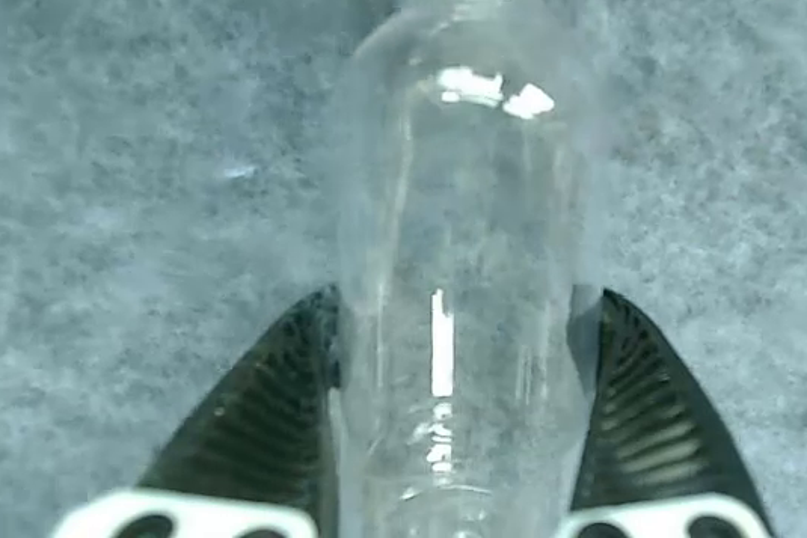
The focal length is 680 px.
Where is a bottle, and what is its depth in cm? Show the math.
Location: (468, 330)
Endpoints: (340, 216), (587, 211)
Size in pixels = sqrt((587 - 340)**2 + (216 - 211)**2) = 247 px
True size ~ 4.4 cm
Depth = focal length * true size / size in pixels = 680 * 4.4 / 247 = 12.1 cm
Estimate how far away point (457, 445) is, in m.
0.123
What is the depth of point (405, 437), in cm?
12.2
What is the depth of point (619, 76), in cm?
12.0
